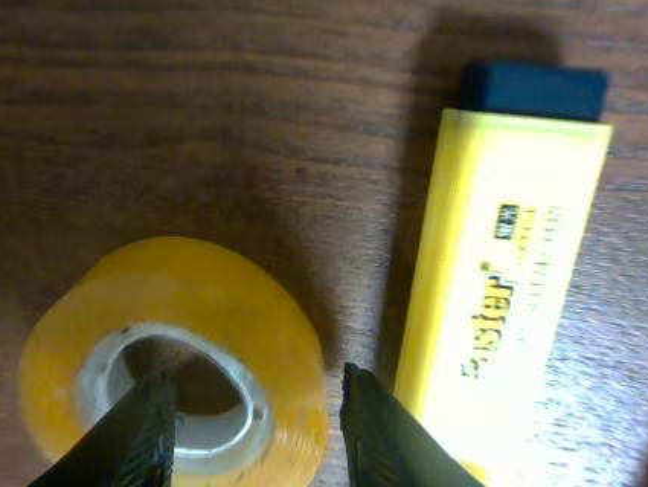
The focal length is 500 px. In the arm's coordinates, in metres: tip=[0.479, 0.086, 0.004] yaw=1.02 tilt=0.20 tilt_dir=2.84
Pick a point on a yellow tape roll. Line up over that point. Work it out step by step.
Yellow tape roll: at (237, 312)
Spot straight below the gripper: (259, 392)
Gap right in the picture: about -0.003 m
Gap up in the picture: about 0.019 m
Picture right, in the arm's axes = (cos(yaw), sin(yaw)) = (cos(1.02), sin(1.02)) = (0.523, 0.852)
Picture up, in the arm's axes = (-sin(yaw), cos(yaw)) = (-0.852, 0.523)
Move = gap right * picture right + gap up * picture up = -0.003 * (0.523, 0.852) + 0.019 * (-0.852, 0.523) = (-0.018, 0.007) m
New position = tip + move = (0.479, 0.086) + (-0.018, 0.007) = (0.461, 0.093) m
Distance to move = sqrt((-0.018)^2 + 0.007^2) = 0.019 m
Lined up before moving (within 0.02 m)? 0.019 < 0.02, so yes
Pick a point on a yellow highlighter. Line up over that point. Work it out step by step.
Yellow highlighter: at (502, 289)
Spot straight below the gripper: (259, 392)
Gap right in the picture: about 0.042 m
Gap up in the picture: about 0.023 m
Picture right, in the arm's axes = (cos(yaw), sin(yaw)) = (cos(1.02), sin(1.02)) = (0.523, 0.852)
Picture up, in the arm's axes = (-sin(yaw), cos(yaw)) = (-0.852, 0.523)
Move = gap right * picture right + gap up * picture up = 0.042 * (0.523, 0.852) + 0.023 * (-0.852, 0.523) = (0.002, 0.048) m
New position = tip + move = (0.479, 0.086) + (0.002, 0.048) = (0.481, 0.134) m
Distance to move = sqrt(0.002^2 + 0.048^2) = 0.048 m
Lined up before moving (within 0.02 m)? 0.048 >= 0.02, so no
